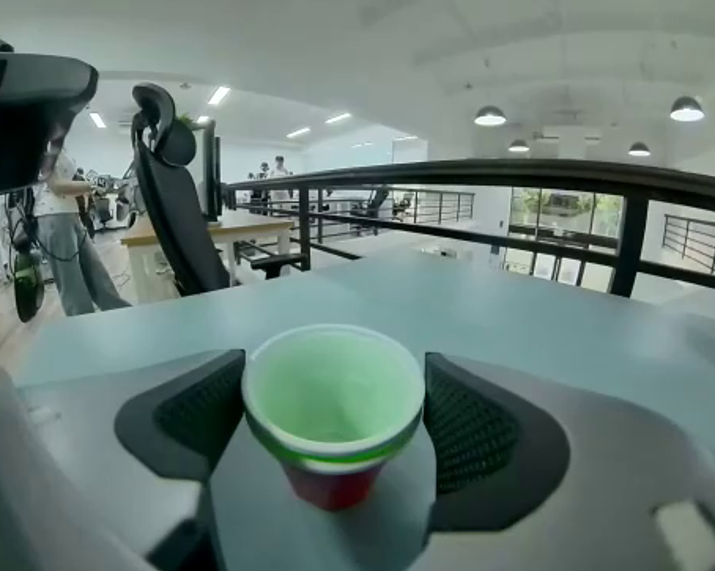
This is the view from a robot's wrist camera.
How far does the surface at <437, 92> lie from the point of view of this shot? A rough figure will do. 4.0 m
distance from camera to the surface at <218, 62>? A rough figure will do. 1.7 m
I need to know: is the surface at <348, 151> nearer the camera than the surface at <183, 142> is? Write 1 for yes and 0 for no. 0
Let me know the depth of the surface at <545, 228>. A rough figure will do. 5.9 m
I'd like the distance from the camera to the surface at <526, 342>. A rough figure will do. 0.3 m
Give the 3D distance separating the surface at <437, 92> and the surface at <224, 343>. A rough figure will do. 5.9 m
